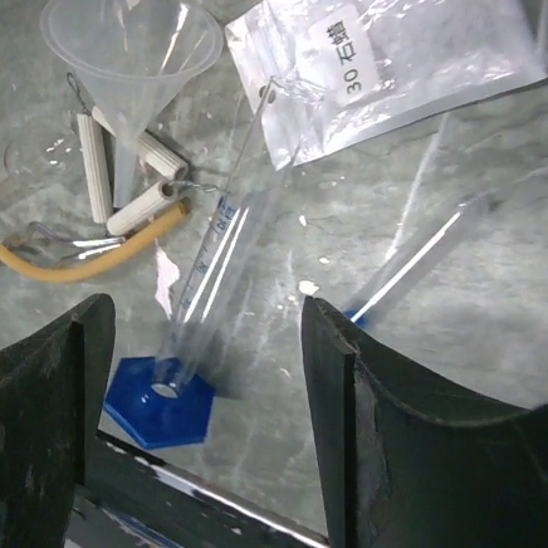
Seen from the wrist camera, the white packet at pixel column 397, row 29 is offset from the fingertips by 2.3 inches right.
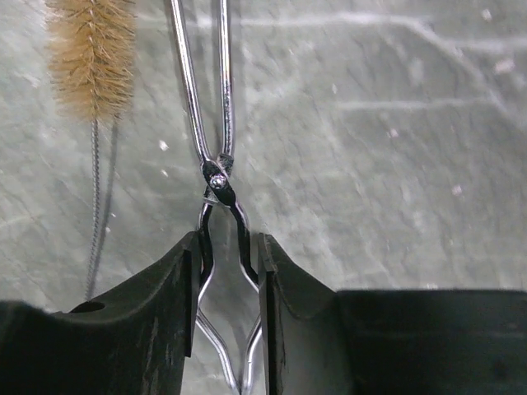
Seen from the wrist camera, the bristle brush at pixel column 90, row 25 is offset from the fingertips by 1.9 inches left.
